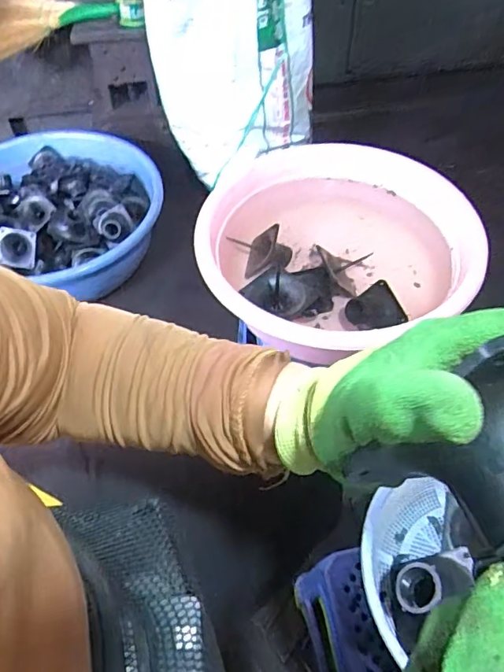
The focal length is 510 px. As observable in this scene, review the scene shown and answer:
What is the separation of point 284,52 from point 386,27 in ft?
2.448

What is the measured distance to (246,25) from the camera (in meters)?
1.195

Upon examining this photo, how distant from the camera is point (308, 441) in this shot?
241mm

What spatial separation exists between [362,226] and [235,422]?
68.7 centimetres

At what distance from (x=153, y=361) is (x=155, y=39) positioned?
1260 millimetres

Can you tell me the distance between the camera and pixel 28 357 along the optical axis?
259mm

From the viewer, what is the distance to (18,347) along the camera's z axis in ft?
0.829

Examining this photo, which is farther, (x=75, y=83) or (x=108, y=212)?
(x=75, y=83)

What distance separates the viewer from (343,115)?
2015 mm

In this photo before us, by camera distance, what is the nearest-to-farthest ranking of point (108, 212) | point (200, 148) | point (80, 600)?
1. point (80, 600)
2. point (108, 212)
3. point (200, 148)

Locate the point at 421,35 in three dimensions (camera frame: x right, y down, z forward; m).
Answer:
(0.602, -1.065, 1.810)

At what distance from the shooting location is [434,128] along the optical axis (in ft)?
6.568

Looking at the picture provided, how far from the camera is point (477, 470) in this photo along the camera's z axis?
0.186 metres

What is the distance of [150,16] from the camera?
1220 millimetres

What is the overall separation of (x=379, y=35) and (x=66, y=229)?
4.329ft

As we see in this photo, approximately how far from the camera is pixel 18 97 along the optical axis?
1613mm

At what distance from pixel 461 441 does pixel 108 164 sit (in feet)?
5.128

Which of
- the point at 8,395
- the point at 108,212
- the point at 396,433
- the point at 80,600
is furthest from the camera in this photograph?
the point at 108,212

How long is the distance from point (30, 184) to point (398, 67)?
137.1 cm

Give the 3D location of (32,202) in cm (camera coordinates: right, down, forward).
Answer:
(-58.7, -35.7, 136.5)

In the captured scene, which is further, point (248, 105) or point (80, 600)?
point (248, 105)

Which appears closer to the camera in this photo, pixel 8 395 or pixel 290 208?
pixel 8 395

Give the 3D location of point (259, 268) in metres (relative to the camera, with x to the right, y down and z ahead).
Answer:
(0.012, -0.109, 0.826)
